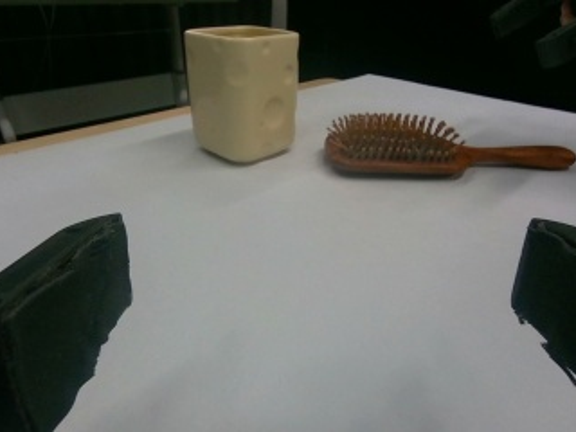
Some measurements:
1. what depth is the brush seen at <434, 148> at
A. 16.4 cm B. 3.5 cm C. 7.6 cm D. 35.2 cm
D.
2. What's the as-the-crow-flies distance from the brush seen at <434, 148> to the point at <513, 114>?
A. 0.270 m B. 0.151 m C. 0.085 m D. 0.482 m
A.
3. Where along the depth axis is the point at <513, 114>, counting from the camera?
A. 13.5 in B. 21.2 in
B.
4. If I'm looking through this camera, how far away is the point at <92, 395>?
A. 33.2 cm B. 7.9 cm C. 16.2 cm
C.
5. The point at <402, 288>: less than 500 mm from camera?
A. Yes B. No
A.
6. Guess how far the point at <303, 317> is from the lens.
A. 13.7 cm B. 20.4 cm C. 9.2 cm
B.
